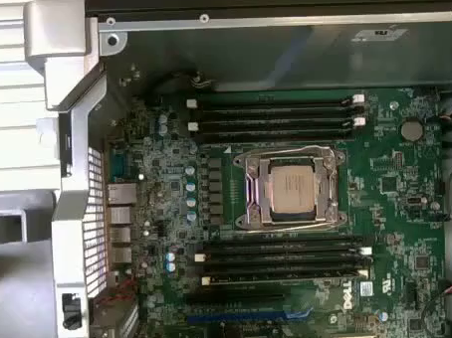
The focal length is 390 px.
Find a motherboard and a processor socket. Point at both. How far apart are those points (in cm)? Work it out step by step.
Motherboard: pixel (282, 214), depth ≈ 35.5 cm
Processor socket: pixel (291, 183), depth ≈ 35.2 cm
Offset across the image ≈ 2.9 cm
Depth offset = 35.5 − 35.2 = 0.3 cm
Straight-line distance = √(offset across the image² + depth offset²) = √(2.9² + 0.3²) = 2.9 cm
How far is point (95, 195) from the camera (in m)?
0.293
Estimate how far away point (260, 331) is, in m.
0.318
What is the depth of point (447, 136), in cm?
35.8
